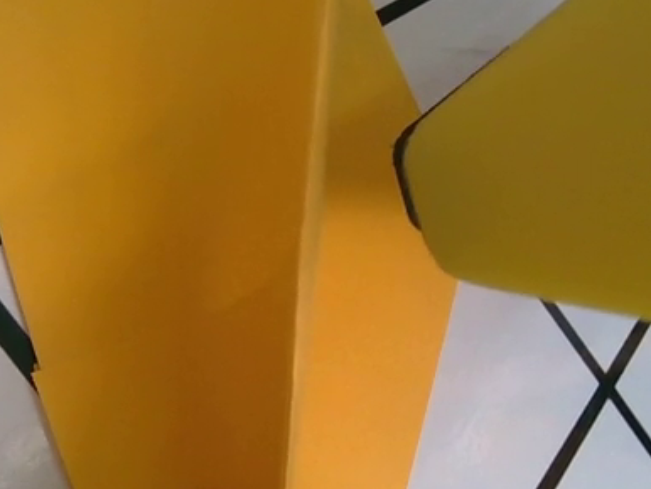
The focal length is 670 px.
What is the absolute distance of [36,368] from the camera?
0.298 feet

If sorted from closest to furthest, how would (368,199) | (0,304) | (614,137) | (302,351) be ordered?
(614,137)
(0,304)
(302,351)
(368,199)

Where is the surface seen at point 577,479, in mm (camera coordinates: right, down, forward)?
(54, 51, 144)

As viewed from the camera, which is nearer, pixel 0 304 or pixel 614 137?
pixel 614 137

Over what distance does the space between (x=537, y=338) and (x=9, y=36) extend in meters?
0.121

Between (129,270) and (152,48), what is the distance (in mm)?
43

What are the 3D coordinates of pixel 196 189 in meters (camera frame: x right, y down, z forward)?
(-0.022, -0.009, 0.114)

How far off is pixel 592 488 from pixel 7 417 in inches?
4.77

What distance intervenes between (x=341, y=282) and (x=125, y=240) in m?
0.041

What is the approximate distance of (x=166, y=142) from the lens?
0.114 metres

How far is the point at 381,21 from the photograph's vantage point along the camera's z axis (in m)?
0.160

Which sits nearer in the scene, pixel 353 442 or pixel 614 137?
pixel 614 137

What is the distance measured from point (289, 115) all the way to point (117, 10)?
0.036 meters

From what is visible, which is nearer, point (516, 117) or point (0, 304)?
point (516, 117)

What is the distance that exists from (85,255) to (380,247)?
0.190ft

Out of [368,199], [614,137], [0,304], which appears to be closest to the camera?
[614,137]

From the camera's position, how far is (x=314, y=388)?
0.114m

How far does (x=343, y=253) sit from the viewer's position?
5.02 inches

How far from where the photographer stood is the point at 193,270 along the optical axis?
10.8 cm

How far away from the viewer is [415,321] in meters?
0.132

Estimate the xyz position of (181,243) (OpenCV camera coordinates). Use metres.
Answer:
(-0.024, 0.000, 0.109)

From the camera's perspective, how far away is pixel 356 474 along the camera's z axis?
0.370ft

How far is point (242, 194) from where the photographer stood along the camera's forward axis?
4.68 inches
